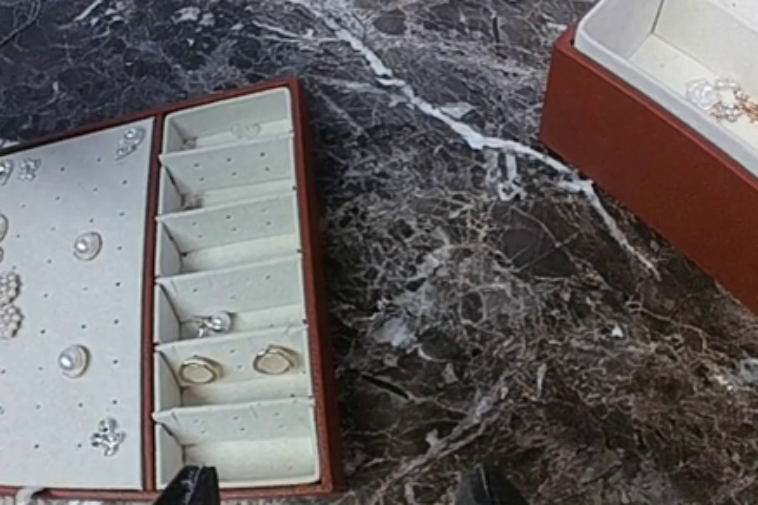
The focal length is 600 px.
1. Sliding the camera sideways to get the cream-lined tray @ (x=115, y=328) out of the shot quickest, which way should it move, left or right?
right
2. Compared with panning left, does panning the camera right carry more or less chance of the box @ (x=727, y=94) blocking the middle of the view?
more
